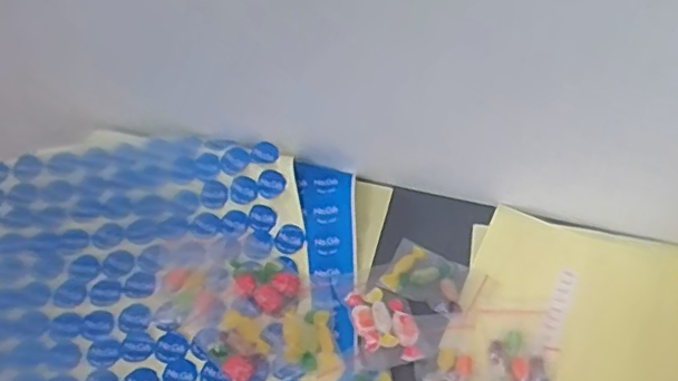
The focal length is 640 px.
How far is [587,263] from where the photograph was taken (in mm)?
573

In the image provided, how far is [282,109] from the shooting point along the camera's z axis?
36.48 inches

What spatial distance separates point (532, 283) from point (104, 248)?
382mm

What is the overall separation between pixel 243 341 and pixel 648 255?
1.219 feet

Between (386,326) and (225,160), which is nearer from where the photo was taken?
(386,326)

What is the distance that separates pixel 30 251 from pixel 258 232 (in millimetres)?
195

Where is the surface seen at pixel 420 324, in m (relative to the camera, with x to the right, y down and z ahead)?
(0.070, 0.115, 0.536)

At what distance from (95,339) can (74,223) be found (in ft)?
0.39

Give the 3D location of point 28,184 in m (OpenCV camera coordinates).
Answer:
(-0.285, -0.003, 0.622)

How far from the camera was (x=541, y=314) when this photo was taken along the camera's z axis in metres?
0.54

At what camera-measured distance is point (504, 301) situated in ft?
1.81

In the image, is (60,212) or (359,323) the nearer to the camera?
(359,323)

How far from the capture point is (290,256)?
1.908ft

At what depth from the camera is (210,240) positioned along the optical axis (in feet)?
1.91

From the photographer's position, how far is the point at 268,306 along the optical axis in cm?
55.1

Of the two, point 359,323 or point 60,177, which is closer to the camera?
point 359,323

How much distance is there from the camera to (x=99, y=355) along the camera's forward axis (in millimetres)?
527

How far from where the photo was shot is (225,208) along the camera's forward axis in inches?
23.53

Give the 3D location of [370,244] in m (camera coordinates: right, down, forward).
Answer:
(0.030, 0.050, 0.585)

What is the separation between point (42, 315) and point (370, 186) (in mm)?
301

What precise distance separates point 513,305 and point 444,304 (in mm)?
63
